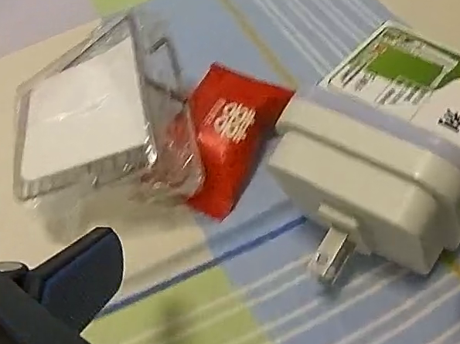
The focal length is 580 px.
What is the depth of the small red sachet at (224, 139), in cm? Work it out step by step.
True size ≈ 2.8 cm
Endpoints: (194, 124), (258, 157)
Size in pixels = √((258 − 194)² + (157 − 124)²) = 72 px
Distance = focal length × true size ÷ size in pixels = 580 × 2.8 ÷ 72 = 22.6 cm
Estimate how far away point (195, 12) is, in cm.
31.4
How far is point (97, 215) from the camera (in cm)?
21.4
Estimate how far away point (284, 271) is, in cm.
19.7
